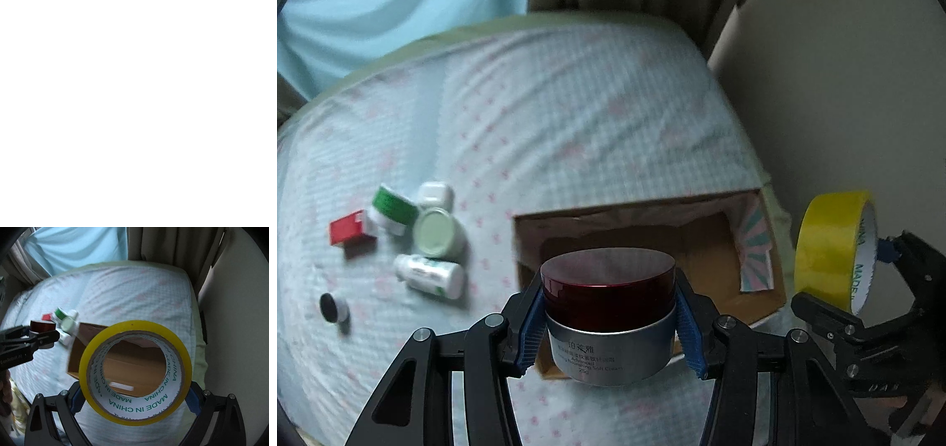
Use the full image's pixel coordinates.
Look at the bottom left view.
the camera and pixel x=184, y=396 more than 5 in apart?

No

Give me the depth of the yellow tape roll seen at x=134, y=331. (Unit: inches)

3.0 in

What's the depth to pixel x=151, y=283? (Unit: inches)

17.9 in

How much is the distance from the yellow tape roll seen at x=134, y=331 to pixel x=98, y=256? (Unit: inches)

35.9 in

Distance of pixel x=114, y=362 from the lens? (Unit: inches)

14.0 in

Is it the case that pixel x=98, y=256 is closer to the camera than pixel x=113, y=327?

No

